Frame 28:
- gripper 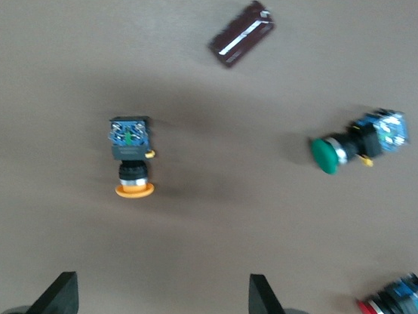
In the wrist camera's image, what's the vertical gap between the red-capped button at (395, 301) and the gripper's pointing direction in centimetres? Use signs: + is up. -11.4
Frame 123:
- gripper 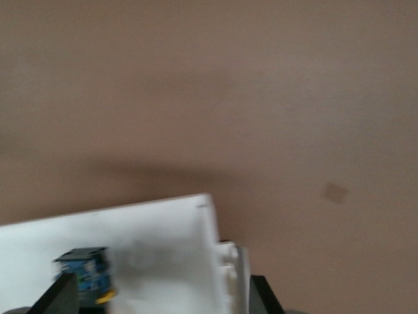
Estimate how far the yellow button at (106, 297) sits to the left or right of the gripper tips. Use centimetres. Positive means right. -5.4
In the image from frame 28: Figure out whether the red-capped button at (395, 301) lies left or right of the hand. right
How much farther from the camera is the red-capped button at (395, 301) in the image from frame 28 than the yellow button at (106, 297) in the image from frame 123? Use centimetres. 10.8
